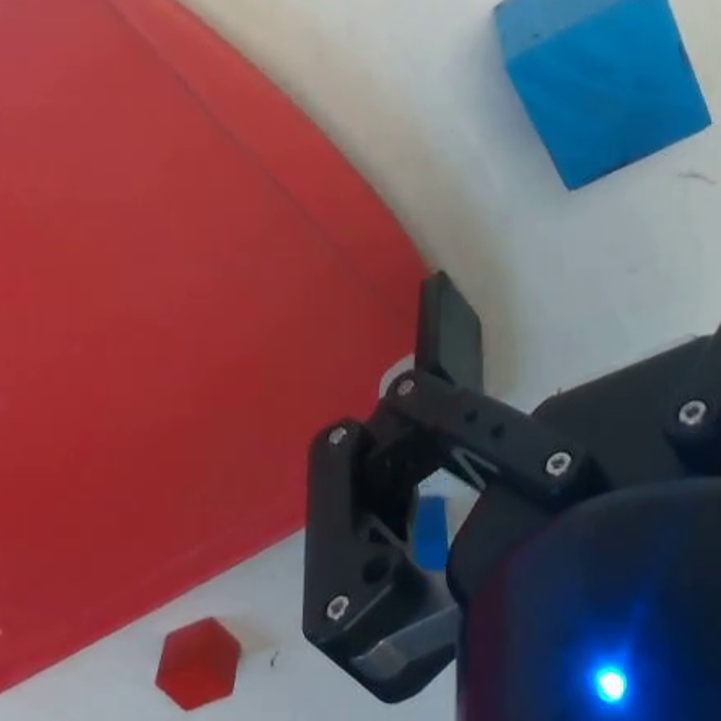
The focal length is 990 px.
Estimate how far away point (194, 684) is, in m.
0.497
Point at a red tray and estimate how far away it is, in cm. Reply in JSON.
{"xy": [183, 285], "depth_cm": 38.5}
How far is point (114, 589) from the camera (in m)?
0.489
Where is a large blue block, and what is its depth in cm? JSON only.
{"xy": [598, 65], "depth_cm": 29.1}
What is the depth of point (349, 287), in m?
0.389
